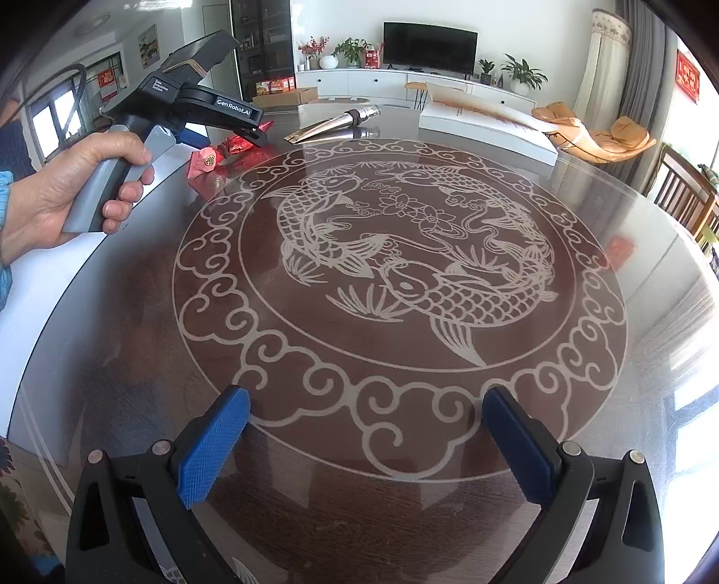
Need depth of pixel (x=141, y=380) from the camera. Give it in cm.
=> 11.5
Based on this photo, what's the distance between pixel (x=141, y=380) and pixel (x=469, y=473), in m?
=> 0.173
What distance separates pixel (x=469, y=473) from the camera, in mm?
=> 94
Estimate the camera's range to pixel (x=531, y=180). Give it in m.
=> 0.247
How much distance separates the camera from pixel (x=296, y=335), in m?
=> 0.134
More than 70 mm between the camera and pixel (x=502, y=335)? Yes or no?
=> yes
